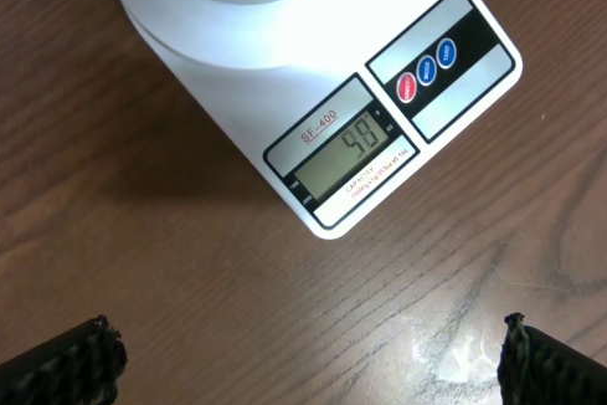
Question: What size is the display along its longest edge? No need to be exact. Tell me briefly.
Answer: 51 millimetres or so.

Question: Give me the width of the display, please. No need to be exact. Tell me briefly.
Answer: Something like 19 millimetres.

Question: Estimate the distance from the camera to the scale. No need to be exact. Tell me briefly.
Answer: 213 millimetres.

